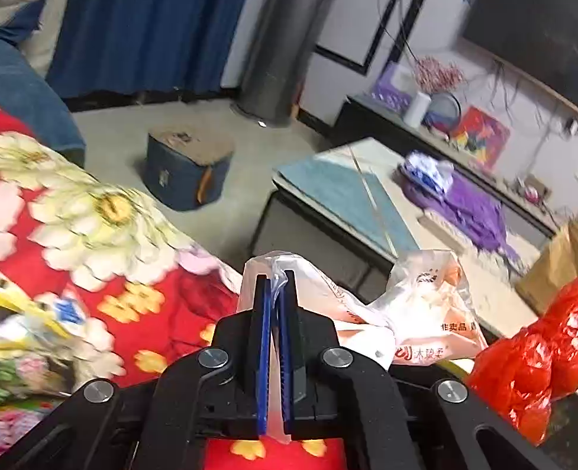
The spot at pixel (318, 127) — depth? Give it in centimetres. Maybe 250.7 cm.
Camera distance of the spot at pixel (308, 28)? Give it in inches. Around 78.4 in.
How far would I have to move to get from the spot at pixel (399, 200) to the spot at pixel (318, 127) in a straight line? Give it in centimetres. Around 164.1 cm, point to point.
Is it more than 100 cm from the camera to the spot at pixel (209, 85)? yes
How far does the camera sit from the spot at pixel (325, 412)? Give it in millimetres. Depth: 70 mm.
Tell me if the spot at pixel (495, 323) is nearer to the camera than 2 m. yes
